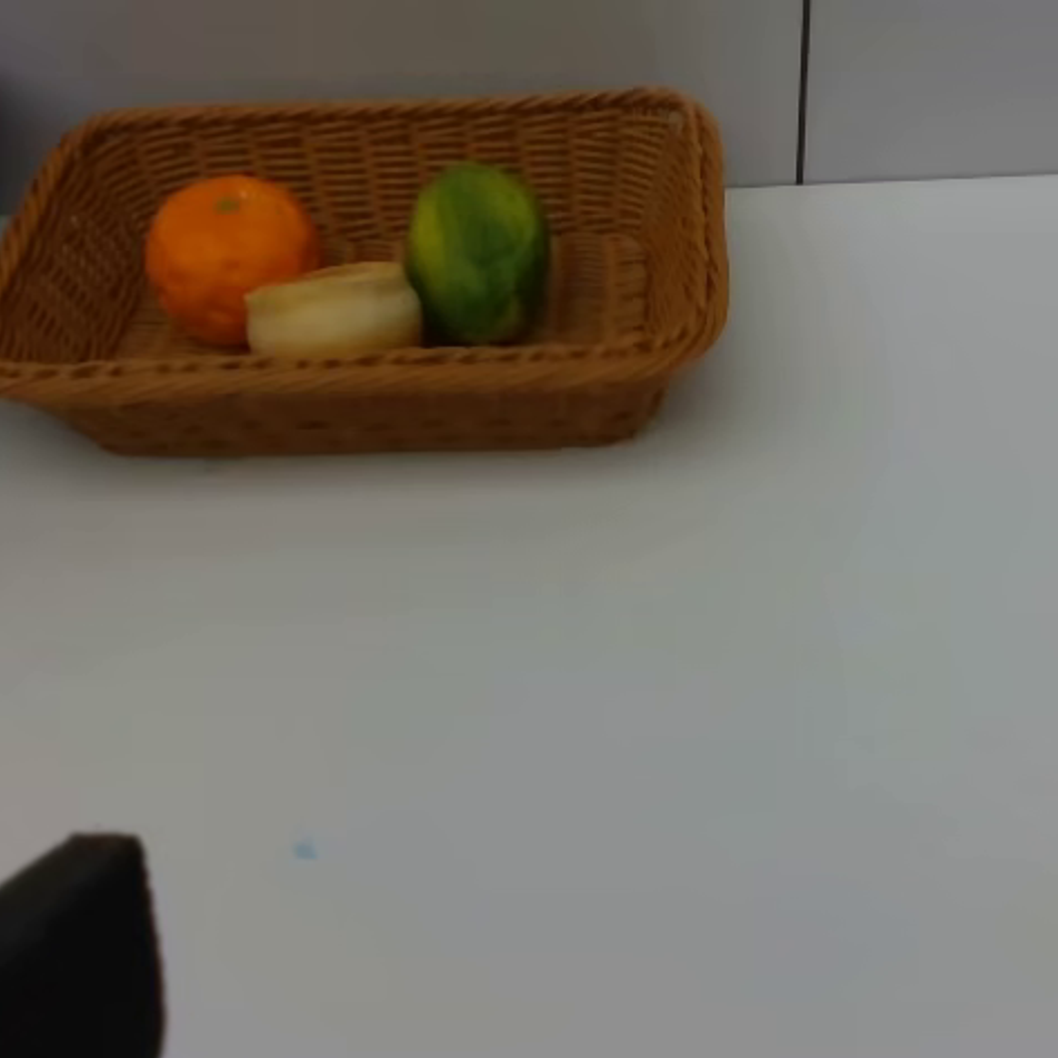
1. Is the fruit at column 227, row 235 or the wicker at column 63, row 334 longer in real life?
wicker
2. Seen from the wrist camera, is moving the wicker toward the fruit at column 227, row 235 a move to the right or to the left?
right
